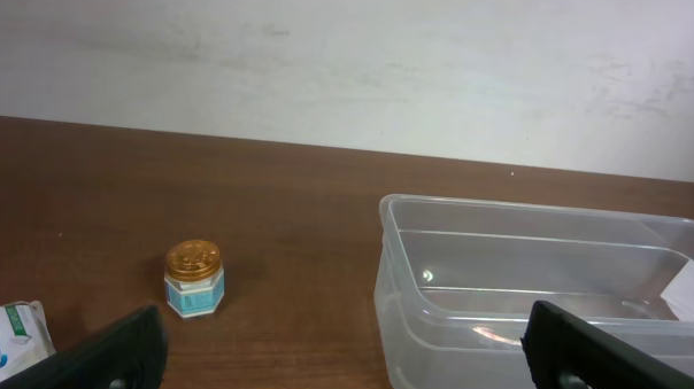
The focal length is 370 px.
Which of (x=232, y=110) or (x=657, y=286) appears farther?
(x=232, y=110)

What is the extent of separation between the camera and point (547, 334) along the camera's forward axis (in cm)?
8.6

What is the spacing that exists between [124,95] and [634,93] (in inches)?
33.29

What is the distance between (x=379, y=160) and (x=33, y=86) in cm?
52.8

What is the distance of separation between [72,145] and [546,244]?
1.975 ft

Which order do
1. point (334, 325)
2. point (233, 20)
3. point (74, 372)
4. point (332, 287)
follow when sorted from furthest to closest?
point (233, 20) → point (332, 287) → point (334, 325) → point (74, 372)

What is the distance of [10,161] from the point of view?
456mm

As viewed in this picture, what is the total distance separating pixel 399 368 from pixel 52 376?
0.249 metres

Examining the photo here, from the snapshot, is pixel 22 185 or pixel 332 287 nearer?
pixel 332 287

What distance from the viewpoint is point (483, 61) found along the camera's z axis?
58.9 cm

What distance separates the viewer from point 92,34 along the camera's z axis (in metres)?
0.516

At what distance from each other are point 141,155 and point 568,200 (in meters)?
0.646

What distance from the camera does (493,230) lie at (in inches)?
13.28

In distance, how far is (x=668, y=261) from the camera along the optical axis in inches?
14.12

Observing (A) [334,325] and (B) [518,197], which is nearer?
(A) [334,325]

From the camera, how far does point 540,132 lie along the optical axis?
2.174 feet

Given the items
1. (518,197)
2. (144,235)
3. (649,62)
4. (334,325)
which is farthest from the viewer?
(649,62)

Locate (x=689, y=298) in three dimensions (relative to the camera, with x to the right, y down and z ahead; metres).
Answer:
(0.301, 0.092, 0.323)

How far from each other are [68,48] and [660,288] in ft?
2.586

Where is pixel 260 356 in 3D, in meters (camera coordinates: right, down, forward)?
(-0.064, 0.120, 0.276)

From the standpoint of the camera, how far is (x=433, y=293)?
1.179ft

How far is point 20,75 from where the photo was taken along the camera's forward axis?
20.94 inches

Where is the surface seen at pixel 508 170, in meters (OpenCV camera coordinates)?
(0.287, -0.043, 0.660)
